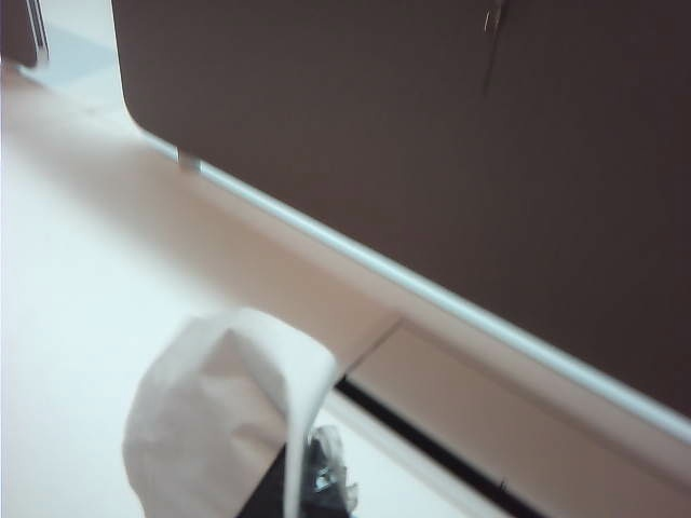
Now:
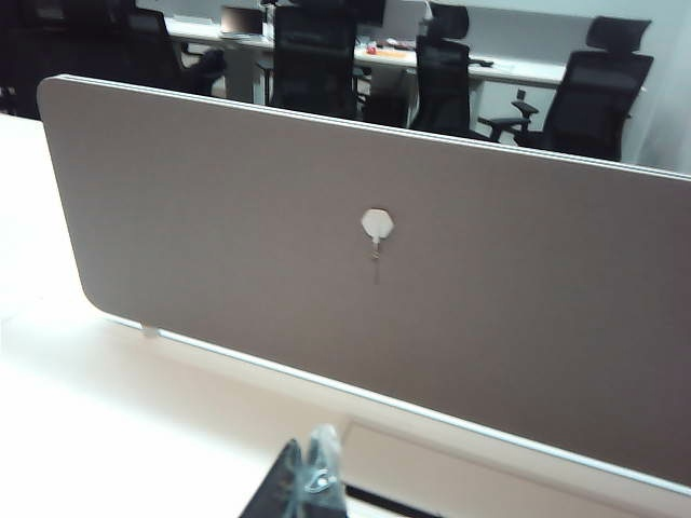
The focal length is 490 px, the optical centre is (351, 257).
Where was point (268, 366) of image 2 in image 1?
[312, 233]
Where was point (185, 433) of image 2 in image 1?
[178, 272]
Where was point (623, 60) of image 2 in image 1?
out of view
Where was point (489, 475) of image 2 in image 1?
[598, 448]
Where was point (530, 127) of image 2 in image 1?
out of view
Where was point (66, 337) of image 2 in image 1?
[97, 151]
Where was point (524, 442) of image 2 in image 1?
[665, 421]
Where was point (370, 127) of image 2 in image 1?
out of view
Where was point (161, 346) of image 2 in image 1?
[197, 183]
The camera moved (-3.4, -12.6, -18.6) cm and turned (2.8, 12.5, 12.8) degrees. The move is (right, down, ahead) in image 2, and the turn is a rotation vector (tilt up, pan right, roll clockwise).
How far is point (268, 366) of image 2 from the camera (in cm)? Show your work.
Match in image 1: (312, 233)
Lens distortion: small
Without the rotation = (312, 233) rotated by (-2.8, -12.5, -12.8) degrees = (200, 278)
Shift in y = 278 - 366 = -88 px
Pixels from centre = 278 - 257 = 21 px
Depth = (focal length * move down - pixels from centre * move ahead) / shift = (490 * (-12.6) - 21 * (-18.6)) / (-88) = (-6174 - (-390.6)) / (-88) = -5783.4 / (-88) = 65.7 cm
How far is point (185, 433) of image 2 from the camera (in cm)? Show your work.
Match in image 1: (178, 272)
Lens distortion: small
Without the rotation = (178, 272) rotated by (-2.8, -12.5, -12.8) degrees = (57, 354)
Shift in x = 57 - 185 = -128 px
Pixels from centre = 57 - 351 = -294 px
Depth = (focal length * move right - pixels from centre * move ahead) / shift = (490 * (-3.4) - (-294) * (-18.6)) / (-128) = (-1666 - 5468.4) / (-128) = -7134.4 / (-128) = 55.7 cm
